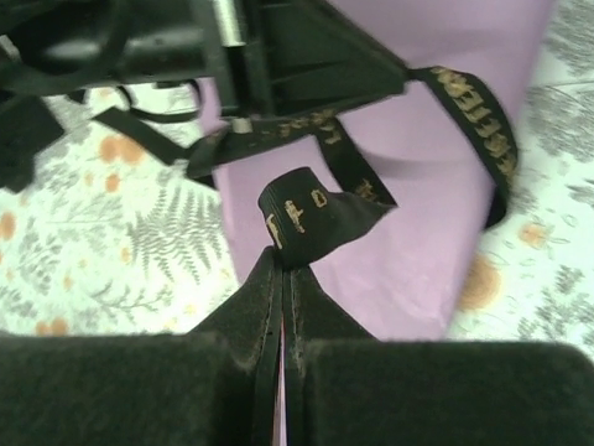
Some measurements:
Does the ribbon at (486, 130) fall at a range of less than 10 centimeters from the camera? No
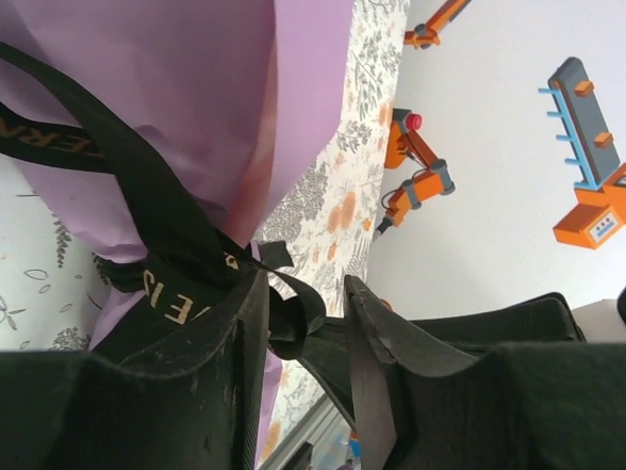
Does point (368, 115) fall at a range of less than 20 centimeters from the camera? No
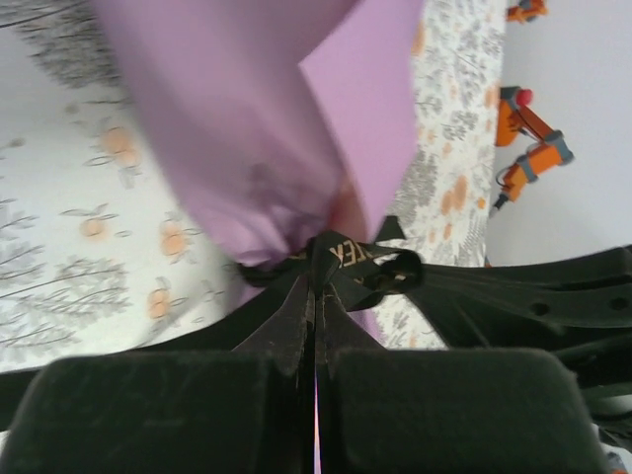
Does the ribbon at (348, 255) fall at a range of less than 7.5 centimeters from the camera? No
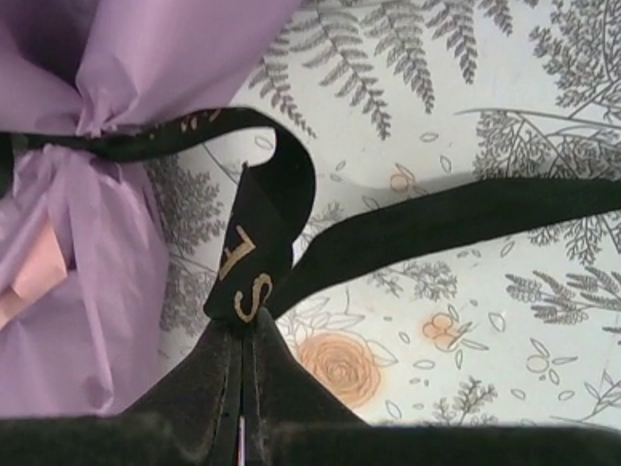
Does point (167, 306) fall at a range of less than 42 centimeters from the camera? Yes
